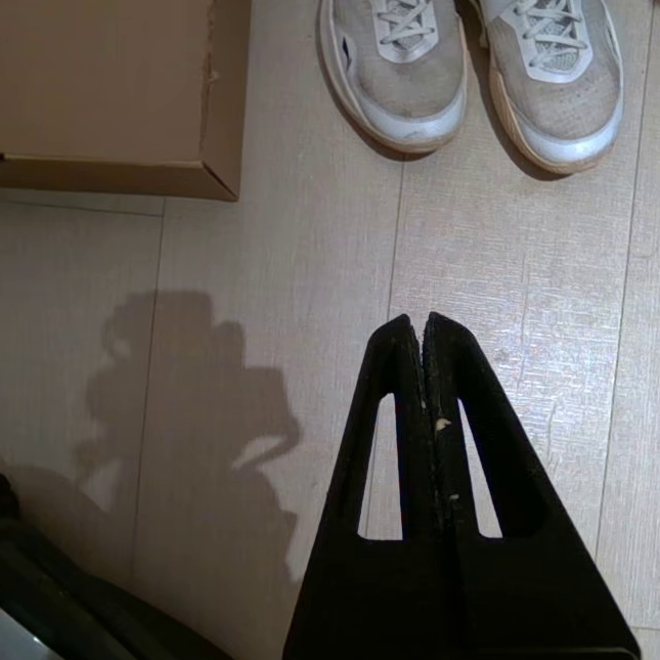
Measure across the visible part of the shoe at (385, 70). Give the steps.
True size ≈ 11.7 cm
Endpoints: (326, 70), (467, 70)
Apparent size = 467 - 326 = 141 px
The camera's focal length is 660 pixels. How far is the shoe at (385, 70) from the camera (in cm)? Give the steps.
Distance from the camera = focal length × true size / apparent size = 660 × 11.7 / 141 = 54.8 cm
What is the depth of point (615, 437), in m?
0.582
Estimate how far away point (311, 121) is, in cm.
57.8
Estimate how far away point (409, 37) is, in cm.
51.8
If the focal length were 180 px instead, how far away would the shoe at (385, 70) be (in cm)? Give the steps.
Distance from the camera = focal length × true size / apparent size = 180 × 11.7 / 141 = 14.9 cm
